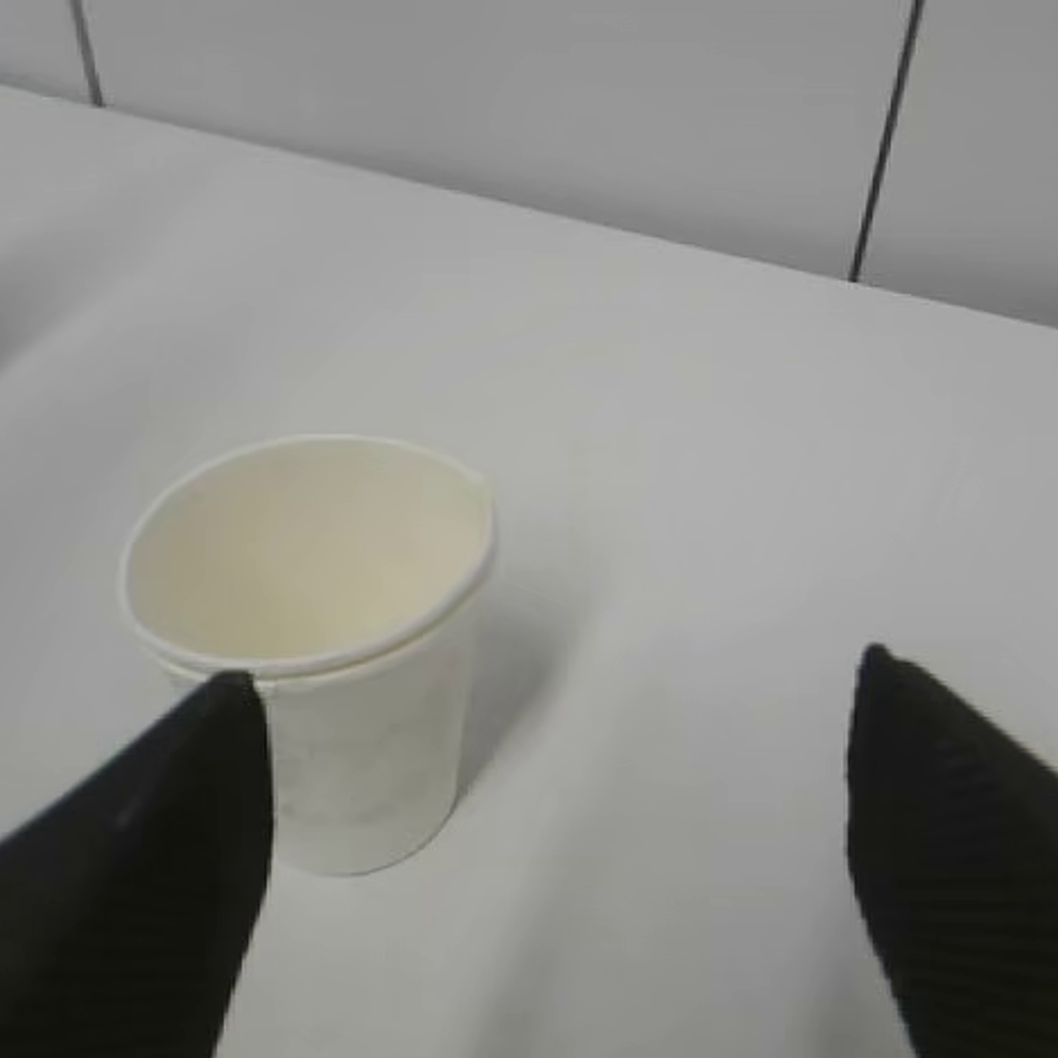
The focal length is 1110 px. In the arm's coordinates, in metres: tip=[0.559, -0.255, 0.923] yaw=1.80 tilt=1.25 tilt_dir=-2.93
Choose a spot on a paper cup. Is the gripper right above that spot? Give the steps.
Paper cup: at (319, 566)
Where the gripper would land: below the picture
Gap right in the picture: about -0.050 m
Gap up in the picture: about 0.120 m
Picture right, in the arm's axes = (cos(yaw), sin(yaw)) = (cos(1.80), sin(1.80)) = (-0.227, 0.974)
Picture up, in the arm's axes = (-sin(yaw), cos(yaw)) = (-0.974, -0.227)
Move = gap right * picture right + gap up * picture up = -0.050 * (-0.227, 0.974) + 0.120 * (-0.974, -0.227) = (-0.106, -0.076) m
New position = tip + move = (0.559, -0.255) + (-0.106, -0.076) = (0.453, -0.331) m
Distance to move = sqrt((-0.106)^2 + (-0.076)^2) = 0.130 m
Lined up (within 0.02 m)? 0.130 >= 0.02, so no
